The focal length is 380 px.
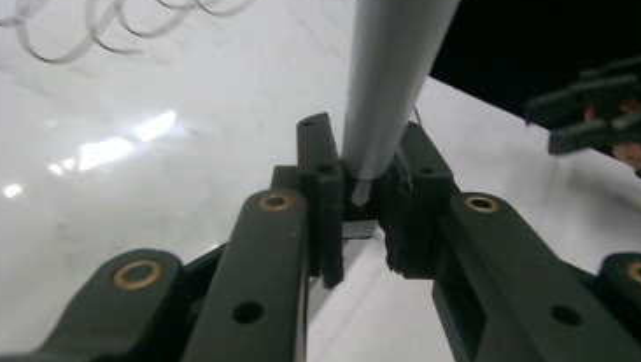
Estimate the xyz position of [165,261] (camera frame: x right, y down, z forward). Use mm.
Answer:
(-26, 14, 64)

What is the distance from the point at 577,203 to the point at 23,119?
43.2 cm

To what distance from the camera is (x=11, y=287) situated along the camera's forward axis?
12.3 cm

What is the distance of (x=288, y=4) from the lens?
0.829ft

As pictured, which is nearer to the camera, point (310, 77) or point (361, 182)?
point (361, 182)

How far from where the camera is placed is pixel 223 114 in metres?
0.195

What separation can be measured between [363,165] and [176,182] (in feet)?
0.368

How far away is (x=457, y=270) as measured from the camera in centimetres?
7.6

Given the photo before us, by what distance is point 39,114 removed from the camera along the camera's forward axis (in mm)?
140

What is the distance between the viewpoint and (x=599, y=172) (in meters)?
0.423

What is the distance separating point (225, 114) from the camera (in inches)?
7.72

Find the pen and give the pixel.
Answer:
[396, 70]

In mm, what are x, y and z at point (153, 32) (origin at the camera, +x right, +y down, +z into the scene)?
(-78, -70, 179)

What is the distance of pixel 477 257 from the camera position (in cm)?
6.5

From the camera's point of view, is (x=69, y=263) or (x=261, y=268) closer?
(x=261, y=268)

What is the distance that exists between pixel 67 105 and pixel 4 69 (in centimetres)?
2.1

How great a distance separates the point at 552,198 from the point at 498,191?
0.202 ft

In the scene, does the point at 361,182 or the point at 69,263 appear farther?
the point at 69,263
